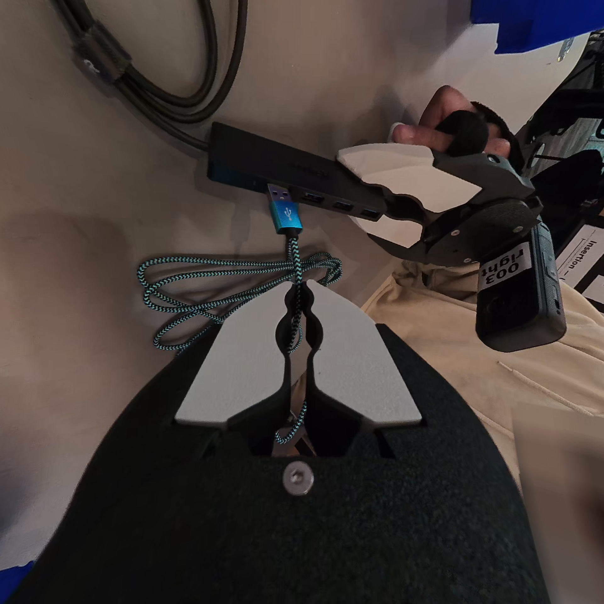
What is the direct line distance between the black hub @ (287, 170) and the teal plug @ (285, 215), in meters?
0.031

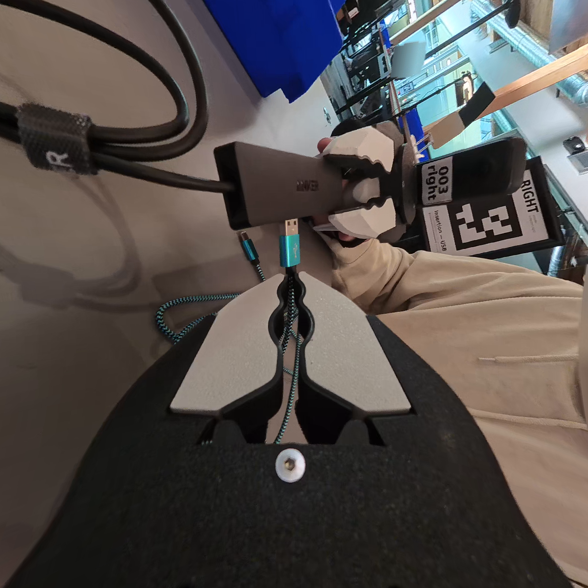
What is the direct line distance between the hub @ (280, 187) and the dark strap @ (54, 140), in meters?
0.075

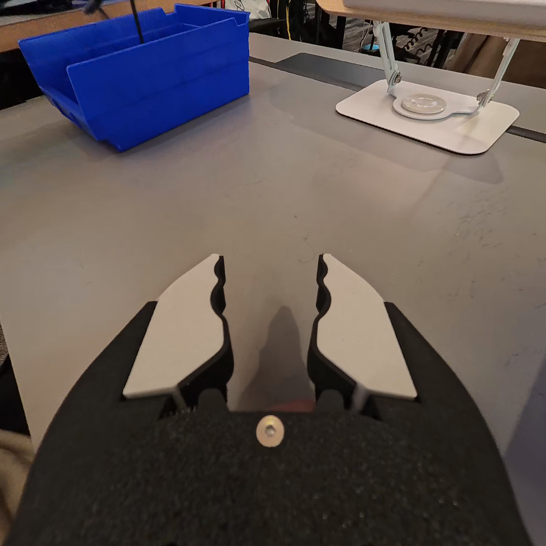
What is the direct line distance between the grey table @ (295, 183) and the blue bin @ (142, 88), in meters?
0.250

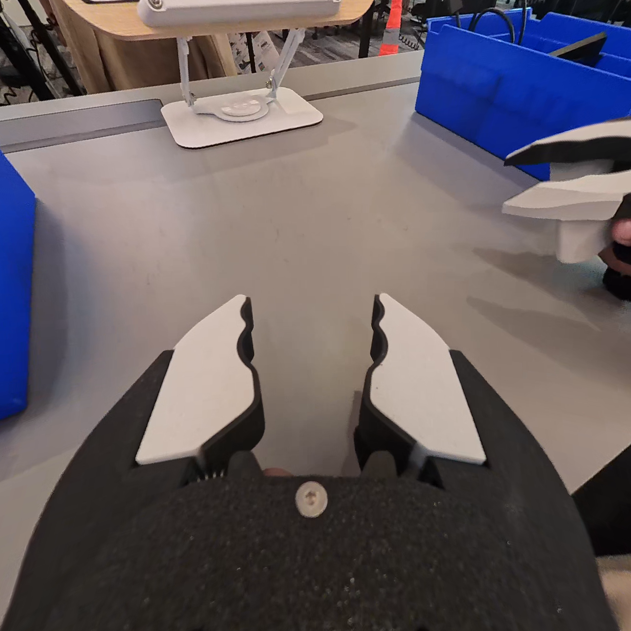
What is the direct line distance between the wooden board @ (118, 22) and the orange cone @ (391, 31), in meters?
1.742

